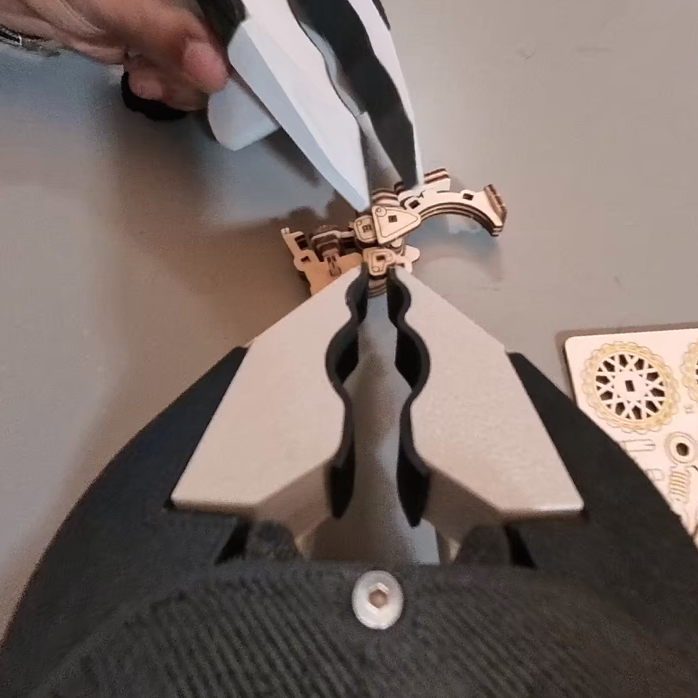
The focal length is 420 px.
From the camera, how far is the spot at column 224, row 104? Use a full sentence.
The range from the camera to the spot at column 224, row 104 is 15.4 centimeters.
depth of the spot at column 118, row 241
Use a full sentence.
Seen from the camera, the spot at column 118, row 241 lies at a depth of 20.3 centimeters.
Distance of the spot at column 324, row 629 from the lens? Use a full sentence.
The spot at column 324, row 629 has a depth from the camera of 5.1 centimeters.
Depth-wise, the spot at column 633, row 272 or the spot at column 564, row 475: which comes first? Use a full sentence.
Looking at the spot at column 633, row 272 and the spot at column 564, row 475, what sits nearer the lens is the spot at column 564, row 475.
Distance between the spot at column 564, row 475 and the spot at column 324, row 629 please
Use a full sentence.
The Euclidean distance from the spot at column 564, row 475 to the spot at column 324, row 629 measures 4.2 centimeters.
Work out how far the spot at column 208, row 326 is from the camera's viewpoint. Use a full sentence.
The spot at column 208, row 326 is at a depth of 18.4 centimeters.
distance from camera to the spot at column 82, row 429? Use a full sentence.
The distance between the lens and the spot at column 82, row 429 is 17.9 centimeters.
